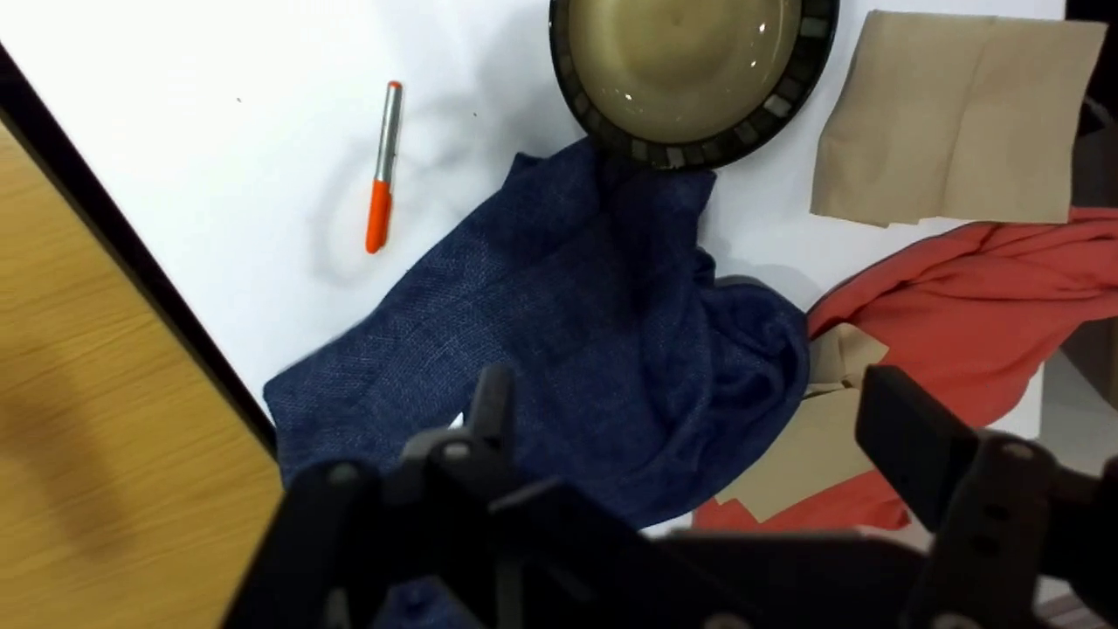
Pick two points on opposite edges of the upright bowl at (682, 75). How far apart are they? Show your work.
Real size ~ 18.9 cm
Edges: (560, 85), (814, 85)
Size in the image = 814 - 560 = 254 px
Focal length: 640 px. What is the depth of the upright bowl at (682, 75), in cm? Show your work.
Depth = focal length * real size / size in the image = 640 * 18.9 / 254 = 47.6 cm
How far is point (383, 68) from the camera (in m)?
0.469
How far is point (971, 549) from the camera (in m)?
0.084
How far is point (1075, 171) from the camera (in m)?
0.643
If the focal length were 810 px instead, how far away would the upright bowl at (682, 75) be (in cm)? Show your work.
Depth = focal length * real size / size in the image = 810 * 18.9 / 254 = 60.3 cm
